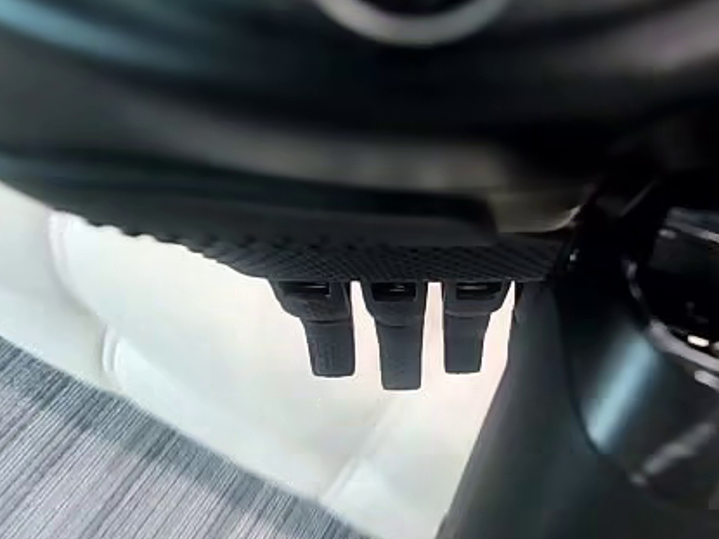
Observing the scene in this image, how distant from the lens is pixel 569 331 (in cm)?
5.9

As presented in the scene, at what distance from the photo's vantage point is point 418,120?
0.172 feet

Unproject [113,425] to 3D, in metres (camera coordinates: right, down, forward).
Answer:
(-0.288, 0.189, 0.672)

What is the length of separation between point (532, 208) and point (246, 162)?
3.2cm

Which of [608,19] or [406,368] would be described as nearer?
[608,19]

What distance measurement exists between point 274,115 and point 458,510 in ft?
0.196

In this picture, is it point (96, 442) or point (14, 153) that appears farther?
point (96, 442)

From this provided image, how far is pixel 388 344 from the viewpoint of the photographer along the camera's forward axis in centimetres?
14.7

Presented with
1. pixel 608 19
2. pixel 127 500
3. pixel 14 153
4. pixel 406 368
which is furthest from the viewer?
pixel 127 500

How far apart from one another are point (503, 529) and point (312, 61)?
0.058 meters

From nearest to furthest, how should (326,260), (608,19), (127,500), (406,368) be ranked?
1. (608,19)
2. (326,260)
3. (406,368)
4. (127,500)

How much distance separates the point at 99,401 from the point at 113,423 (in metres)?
0.033

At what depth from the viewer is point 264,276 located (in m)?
0.097

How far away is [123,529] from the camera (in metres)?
0.615

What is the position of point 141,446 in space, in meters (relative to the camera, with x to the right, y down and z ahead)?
(-0.256, 0.213, 0.663)

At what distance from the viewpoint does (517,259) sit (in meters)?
0.078

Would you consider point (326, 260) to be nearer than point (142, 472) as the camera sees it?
Yes

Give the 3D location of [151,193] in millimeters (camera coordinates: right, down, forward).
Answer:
(-23, -8, 66)

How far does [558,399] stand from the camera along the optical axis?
0.057 m

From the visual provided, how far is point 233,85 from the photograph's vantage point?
0.054 meters

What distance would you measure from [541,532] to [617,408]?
20 millimetres

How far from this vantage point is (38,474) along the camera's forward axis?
2.089 ft
